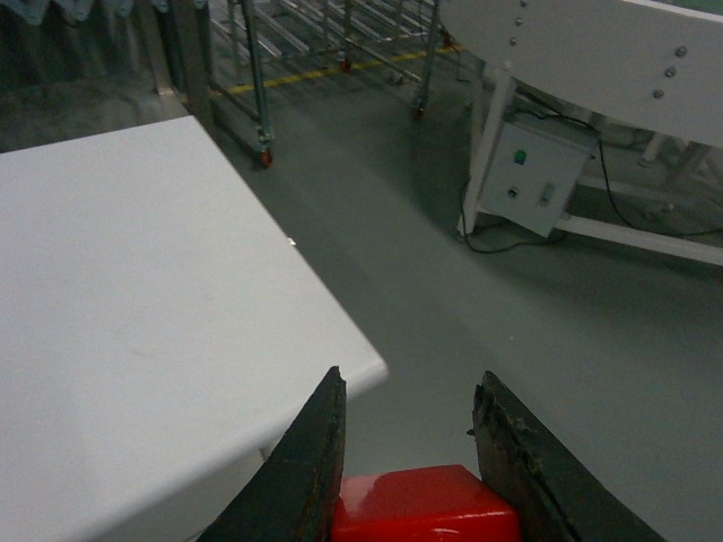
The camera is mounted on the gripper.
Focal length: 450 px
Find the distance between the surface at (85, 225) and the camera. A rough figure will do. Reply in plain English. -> The camera is 0.47 m from the surface at (85, 225).
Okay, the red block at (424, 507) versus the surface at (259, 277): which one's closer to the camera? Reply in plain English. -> The nearer one is the red block at (424, 507).
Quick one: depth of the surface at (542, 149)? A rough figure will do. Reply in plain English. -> Around 1.33 m.
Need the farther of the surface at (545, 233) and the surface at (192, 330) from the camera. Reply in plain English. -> The farther one is the surface at (545, 233).
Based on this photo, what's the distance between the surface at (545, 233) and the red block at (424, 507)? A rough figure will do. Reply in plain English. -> 1.54 m or so.
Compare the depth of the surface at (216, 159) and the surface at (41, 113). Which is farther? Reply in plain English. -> That would be the surface at (41, 113).
